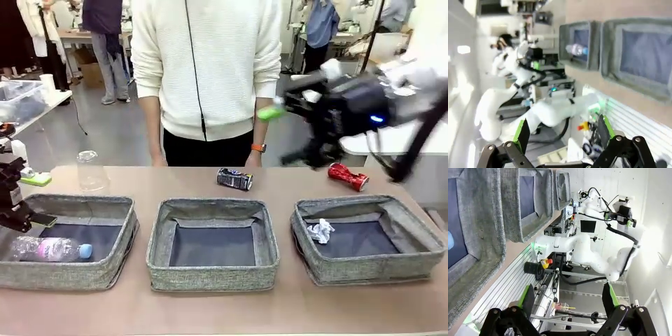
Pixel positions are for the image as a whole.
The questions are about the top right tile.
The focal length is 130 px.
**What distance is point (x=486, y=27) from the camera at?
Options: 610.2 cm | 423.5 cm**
423.5 cm

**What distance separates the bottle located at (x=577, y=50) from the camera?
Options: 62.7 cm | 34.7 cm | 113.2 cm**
62.7 cm

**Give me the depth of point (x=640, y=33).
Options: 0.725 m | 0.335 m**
0.335 m

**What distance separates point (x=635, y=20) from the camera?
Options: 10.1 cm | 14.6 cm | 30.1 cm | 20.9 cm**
30.1 cm

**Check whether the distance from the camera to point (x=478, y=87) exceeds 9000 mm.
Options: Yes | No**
No

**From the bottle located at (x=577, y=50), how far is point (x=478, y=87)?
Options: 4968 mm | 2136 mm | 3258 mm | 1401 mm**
4968 mm

